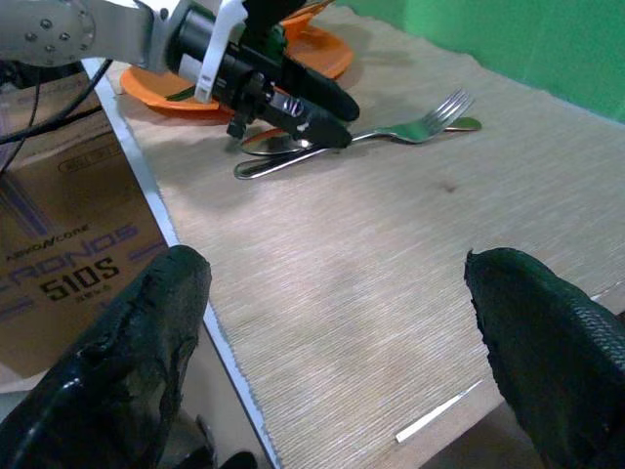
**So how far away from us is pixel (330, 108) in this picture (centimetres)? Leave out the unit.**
30.9

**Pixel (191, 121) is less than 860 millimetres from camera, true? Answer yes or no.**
yes

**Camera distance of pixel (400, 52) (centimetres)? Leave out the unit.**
42.9

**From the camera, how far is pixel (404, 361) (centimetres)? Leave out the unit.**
18.6

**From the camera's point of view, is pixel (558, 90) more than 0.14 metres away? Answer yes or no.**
yes

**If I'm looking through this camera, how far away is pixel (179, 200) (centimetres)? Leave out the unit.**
27.9

